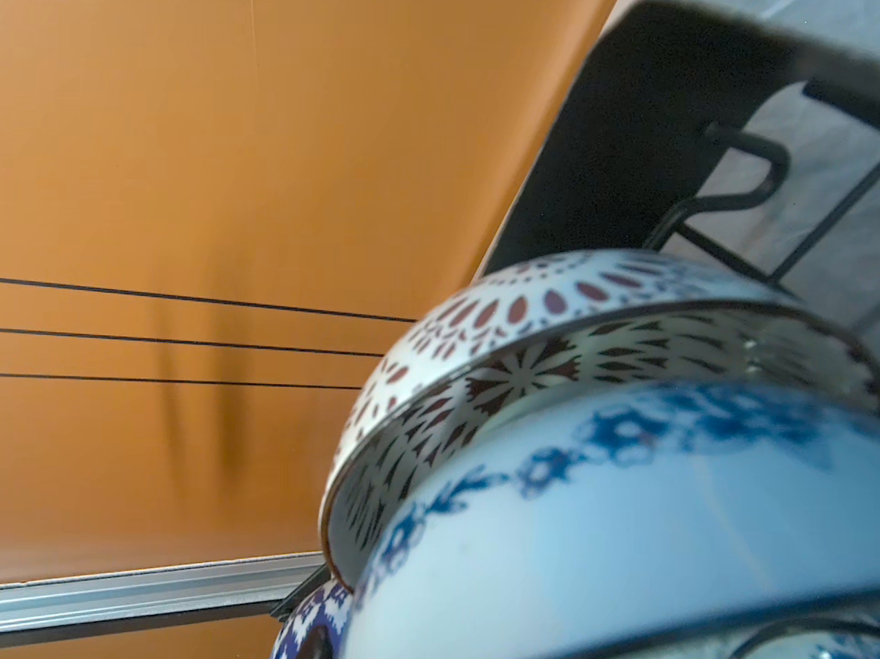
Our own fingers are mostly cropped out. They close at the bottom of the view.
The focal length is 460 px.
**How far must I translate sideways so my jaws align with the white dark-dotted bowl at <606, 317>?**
3.0 cm to the right

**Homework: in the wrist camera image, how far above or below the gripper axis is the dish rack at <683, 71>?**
9.8 cm up

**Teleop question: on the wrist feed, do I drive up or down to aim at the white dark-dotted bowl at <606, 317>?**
Up

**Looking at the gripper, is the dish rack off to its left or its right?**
Right

